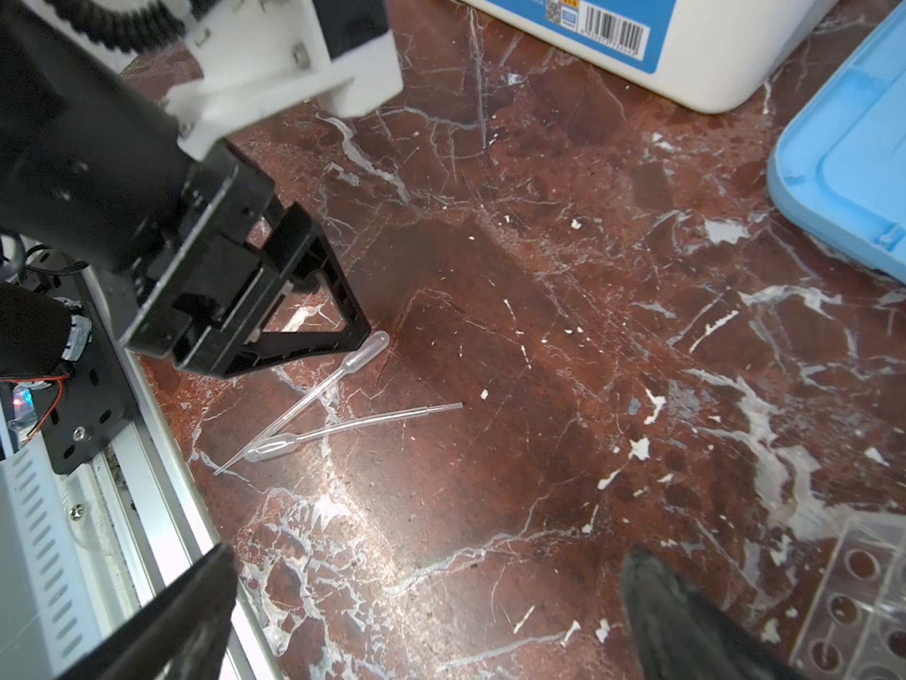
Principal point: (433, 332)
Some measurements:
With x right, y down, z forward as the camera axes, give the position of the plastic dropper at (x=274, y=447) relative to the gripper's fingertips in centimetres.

-9.3, 1.1, 14.6

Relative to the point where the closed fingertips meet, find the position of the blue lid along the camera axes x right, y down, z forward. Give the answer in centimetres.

23.3, -13.1, 10.3

